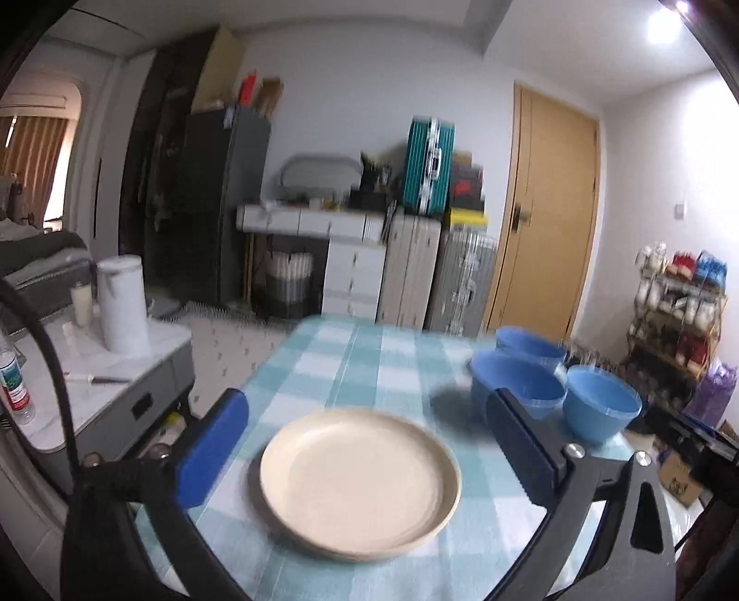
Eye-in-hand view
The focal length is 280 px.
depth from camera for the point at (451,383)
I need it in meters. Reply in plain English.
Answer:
About 0.51 meters.
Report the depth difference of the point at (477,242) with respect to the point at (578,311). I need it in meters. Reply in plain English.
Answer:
-0.52 meters.
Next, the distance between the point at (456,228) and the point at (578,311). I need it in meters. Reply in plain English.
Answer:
About 1.53 meters apart.
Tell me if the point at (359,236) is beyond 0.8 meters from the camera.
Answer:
yep
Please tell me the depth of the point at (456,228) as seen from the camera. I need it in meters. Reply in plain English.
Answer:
I'd say 1.65 meters.
